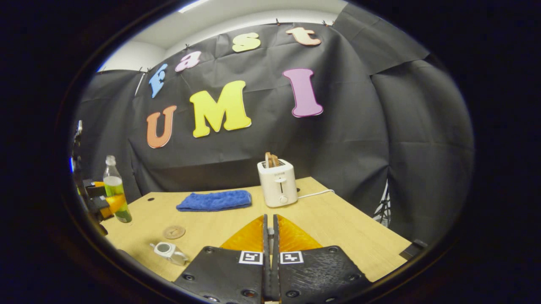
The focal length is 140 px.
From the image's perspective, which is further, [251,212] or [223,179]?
[223,179]

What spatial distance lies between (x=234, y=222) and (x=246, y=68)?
828 millimetres

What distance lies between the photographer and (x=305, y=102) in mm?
540

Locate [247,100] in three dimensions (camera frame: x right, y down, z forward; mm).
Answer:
(-96, -358, 610)

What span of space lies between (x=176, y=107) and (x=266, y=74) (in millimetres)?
577

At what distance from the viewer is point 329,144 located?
23.50 inches

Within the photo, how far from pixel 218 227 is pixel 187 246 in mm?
133

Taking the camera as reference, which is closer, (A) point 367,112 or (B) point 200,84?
(A) point 367,112

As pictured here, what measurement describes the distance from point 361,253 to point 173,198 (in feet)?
2.831

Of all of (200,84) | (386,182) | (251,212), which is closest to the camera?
(251,212)

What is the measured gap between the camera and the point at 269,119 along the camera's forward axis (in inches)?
23.91

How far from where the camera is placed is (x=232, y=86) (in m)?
0.606

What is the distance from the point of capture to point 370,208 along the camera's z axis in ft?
2.027

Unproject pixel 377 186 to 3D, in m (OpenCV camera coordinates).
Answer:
(0.592, 0.131, 0.570)

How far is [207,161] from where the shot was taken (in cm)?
68.3

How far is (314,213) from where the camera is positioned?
15.03 inches

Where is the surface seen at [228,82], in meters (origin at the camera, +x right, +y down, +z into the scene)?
(-0.209, -0.505, 0.607)

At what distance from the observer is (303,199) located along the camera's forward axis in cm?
48.7

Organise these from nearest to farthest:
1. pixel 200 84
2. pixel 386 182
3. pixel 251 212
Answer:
pixel 251 212 < pixel 386 182 < pixel 200 84

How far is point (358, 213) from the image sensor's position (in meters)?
0.316

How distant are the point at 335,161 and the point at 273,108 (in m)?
0.405

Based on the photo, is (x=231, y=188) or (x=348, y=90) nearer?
(x=348, y=90)

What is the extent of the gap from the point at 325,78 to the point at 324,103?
156 mm
